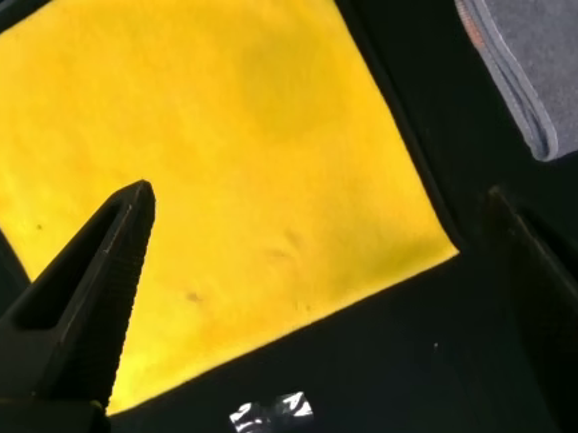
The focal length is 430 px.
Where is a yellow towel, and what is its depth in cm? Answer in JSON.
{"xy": [208, 98], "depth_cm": 28.8}
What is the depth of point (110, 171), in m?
0.298
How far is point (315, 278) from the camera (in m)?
0.299
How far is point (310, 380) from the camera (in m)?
0.309
